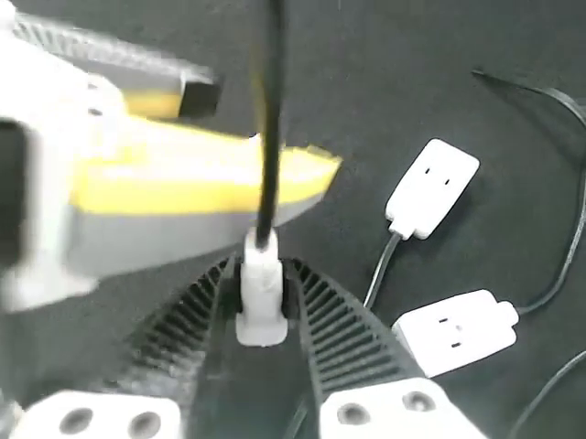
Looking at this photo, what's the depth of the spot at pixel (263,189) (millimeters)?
84 millimeters.
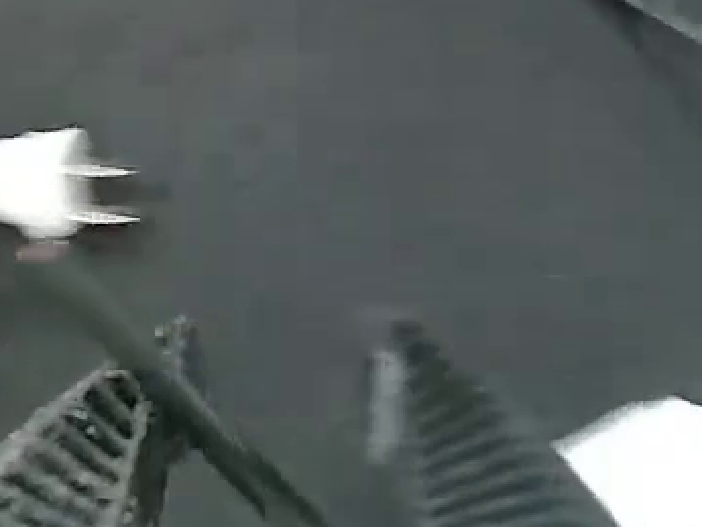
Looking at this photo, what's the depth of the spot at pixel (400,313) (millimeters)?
221 millimeters.
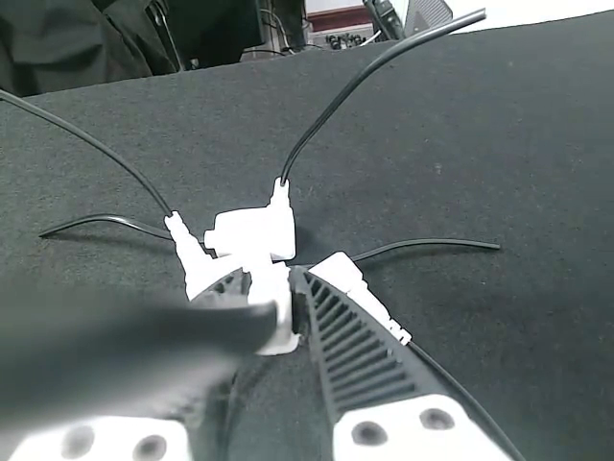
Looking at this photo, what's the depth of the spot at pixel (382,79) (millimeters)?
360 millimeters.
